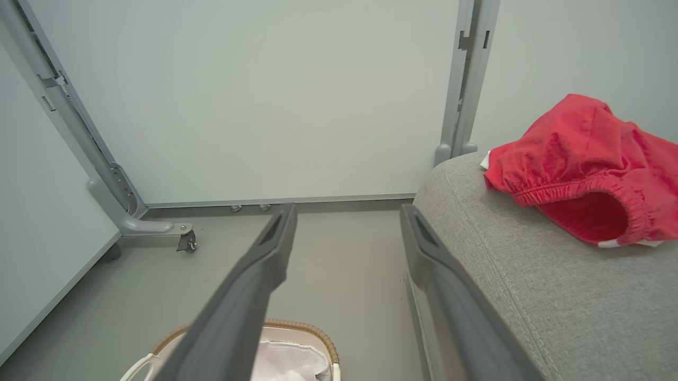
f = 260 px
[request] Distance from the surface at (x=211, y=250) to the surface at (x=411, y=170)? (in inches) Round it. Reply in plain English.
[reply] distance from the surface at (x=411, y=170) to the surface at (x=211, y=250) is roughly 25 in
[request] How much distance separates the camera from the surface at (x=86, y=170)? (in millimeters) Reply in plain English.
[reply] The distance from the camera to the surface at (x=86, y=170) is 650 mm.
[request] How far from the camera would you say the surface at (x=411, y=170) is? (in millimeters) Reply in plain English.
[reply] Along the camera's viewing axis, the surface at (x=411, y=170) is 749 mm out.
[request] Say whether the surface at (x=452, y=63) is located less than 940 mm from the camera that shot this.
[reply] yep
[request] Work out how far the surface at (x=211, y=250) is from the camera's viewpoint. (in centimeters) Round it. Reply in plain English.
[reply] The camera is separated from the surface at (x=211, y=250) by 77 cm.
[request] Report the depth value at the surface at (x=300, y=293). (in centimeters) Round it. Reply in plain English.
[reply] Seen from the camera, the surface at (x=300, y=293) lies at a depth of 63 cm.
